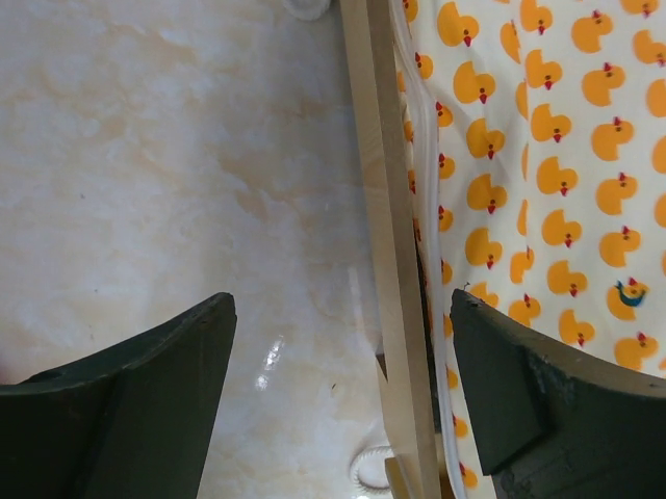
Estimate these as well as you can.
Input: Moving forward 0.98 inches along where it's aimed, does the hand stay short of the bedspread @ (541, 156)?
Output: Yes
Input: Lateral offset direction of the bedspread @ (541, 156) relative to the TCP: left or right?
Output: Right
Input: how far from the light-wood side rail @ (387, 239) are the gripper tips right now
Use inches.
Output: 1.9 inches
